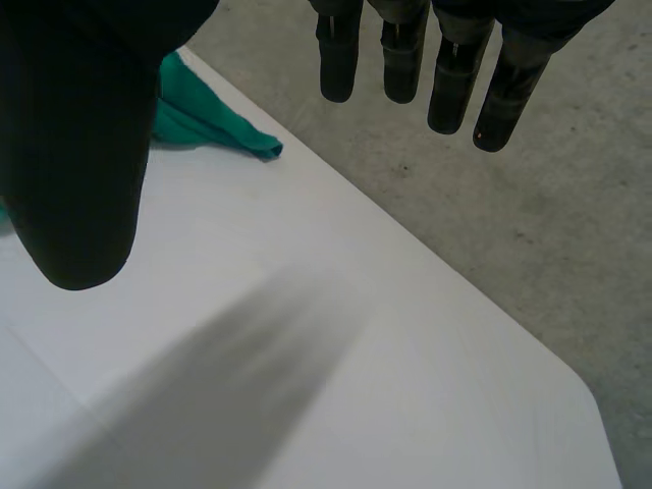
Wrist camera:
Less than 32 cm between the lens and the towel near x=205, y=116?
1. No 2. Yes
1
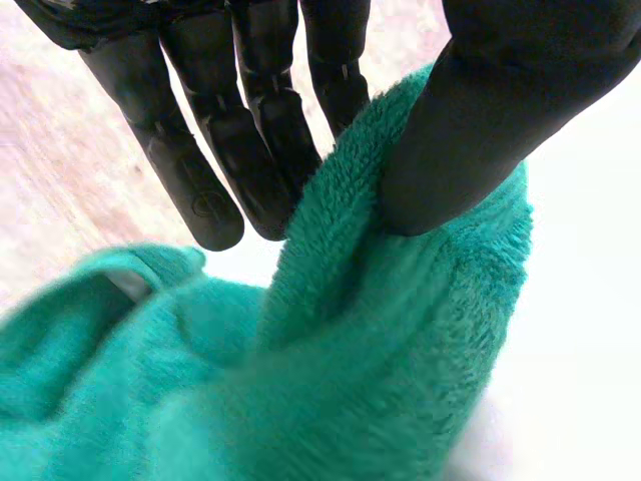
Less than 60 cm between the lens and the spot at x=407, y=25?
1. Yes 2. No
2
